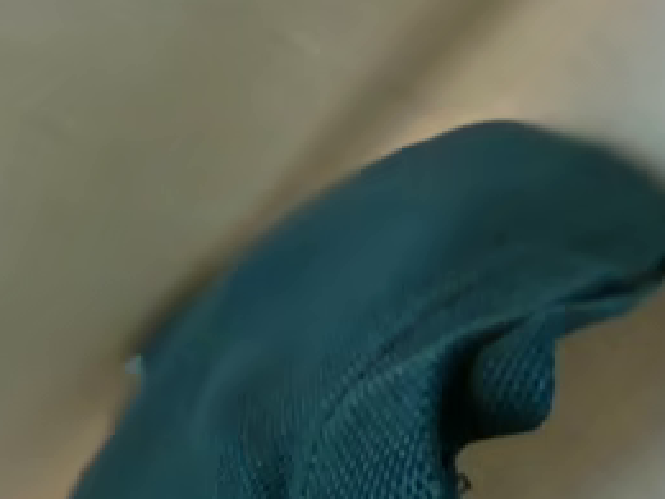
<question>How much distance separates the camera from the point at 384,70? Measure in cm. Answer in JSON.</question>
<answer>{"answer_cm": 56.4}</answer>
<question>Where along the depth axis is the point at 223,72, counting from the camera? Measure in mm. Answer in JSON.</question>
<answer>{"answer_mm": 490}</answer>
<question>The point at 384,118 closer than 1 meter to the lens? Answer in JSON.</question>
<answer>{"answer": true}</answer>
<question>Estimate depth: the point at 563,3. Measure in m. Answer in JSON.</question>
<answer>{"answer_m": 0.500}</answer>
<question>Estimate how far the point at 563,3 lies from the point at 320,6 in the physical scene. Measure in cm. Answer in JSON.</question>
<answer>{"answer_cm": 14.7}</answer>
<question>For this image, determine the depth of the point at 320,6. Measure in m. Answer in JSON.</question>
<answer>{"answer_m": 0.484}</answer>
